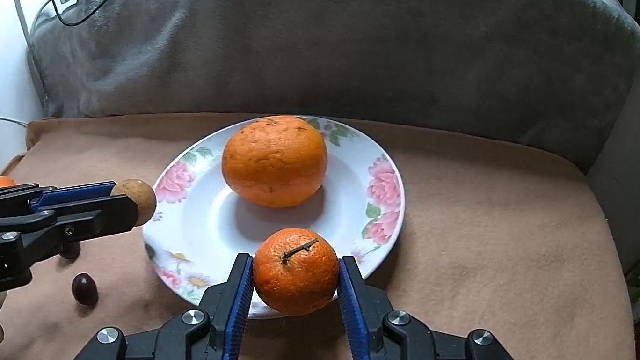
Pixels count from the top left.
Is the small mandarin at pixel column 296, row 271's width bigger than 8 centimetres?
No.

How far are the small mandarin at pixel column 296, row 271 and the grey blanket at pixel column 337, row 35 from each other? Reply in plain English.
Around 18.7 centimetres.

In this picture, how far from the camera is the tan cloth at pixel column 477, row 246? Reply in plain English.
It's roughly 16.7 centimetres from the lens.

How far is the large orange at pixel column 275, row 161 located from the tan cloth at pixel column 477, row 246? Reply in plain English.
Close to 14.9 centimetres.

